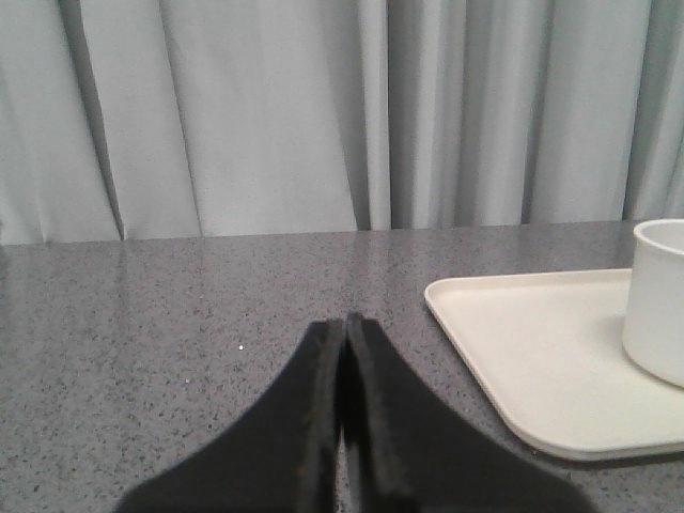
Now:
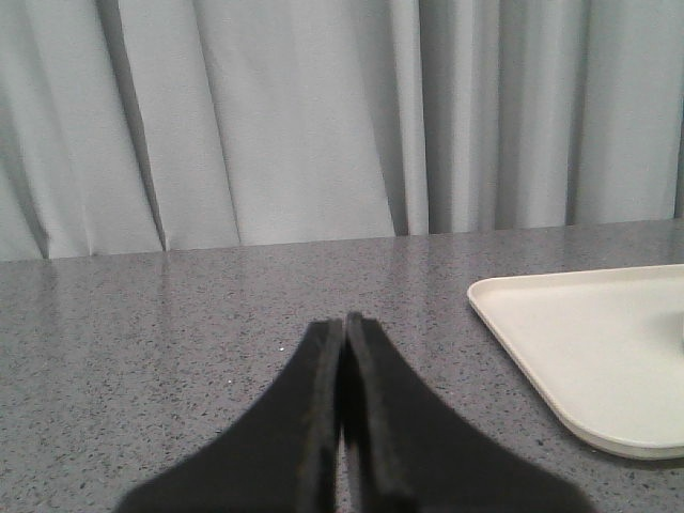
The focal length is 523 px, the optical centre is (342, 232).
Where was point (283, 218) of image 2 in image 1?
[246, 210]
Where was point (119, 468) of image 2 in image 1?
[73, 470]
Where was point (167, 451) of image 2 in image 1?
[122, 453]
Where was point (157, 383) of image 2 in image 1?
[113, 381]
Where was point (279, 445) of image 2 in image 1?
on the gripper
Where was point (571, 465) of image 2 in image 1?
hidden
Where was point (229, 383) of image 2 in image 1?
[186, 382]
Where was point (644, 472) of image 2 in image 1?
[580, 473]
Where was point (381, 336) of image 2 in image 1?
on the gripper
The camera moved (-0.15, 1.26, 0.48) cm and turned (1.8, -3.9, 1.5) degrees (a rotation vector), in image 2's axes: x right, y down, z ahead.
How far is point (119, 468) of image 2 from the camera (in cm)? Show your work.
Match in image 1: (73, 470)
Lens distortion: small
Corrected for the turn = (73, 470) rotated by (-1.8, 3.9, -1.5) degrees = (119, 489)
Parallax in y = 489 - 468 = 21 px
Pixels from centre = 489 - 232 = 257 px
Depth = (focal length · move down - pixels from centre · move ahead) / parallax = (523 · 1.26 - 257 · 0.48) / 21 = (658.98 - 123.36) / 21 = 535.62 / 21 = 25.5 cm
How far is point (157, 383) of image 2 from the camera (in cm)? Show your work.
Match in image 1: (113, 381)
Lens distortion: small
Corrected for the turn = (113, 381) rotated by (-1.8, 3.9, -1.5) degrees = (156, 400)
Parallax in y = 400 - 383 = 17 px
Pixels from centre = 400 - 232 = 168 px
Depth = (focal length · move down - pixels from centre · move ahead) / parallax = (523 · 1.26 - 168 · 0.48) / 17 = (658.98 - 80.64) / 17 = 578.34 / 17 = 34.0 cm
